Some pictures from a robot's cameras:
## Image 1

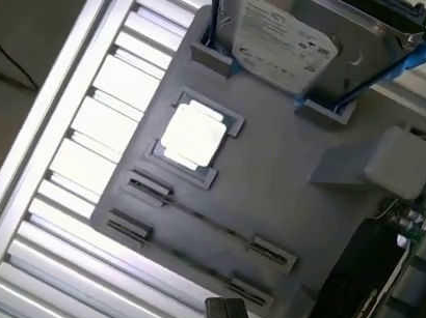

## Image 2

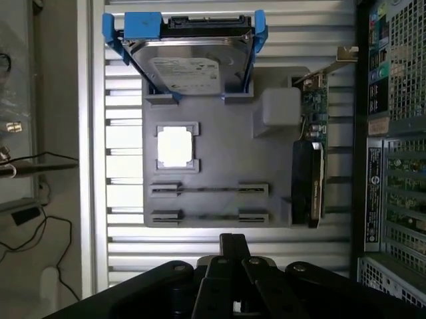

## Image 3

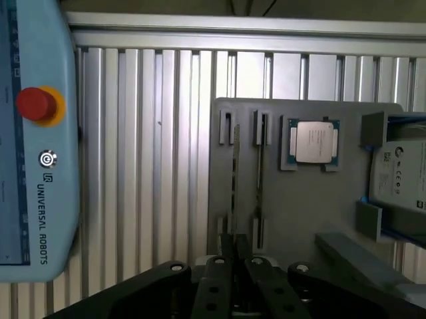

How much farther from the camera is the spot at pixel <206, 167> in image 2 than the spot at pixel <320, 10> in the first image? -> 5.4 inches.
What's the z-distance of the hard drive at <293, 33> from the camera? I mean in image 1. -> 9.2 inches.
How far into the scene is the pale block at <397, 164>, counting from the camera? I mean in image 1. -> 7.8 inches.
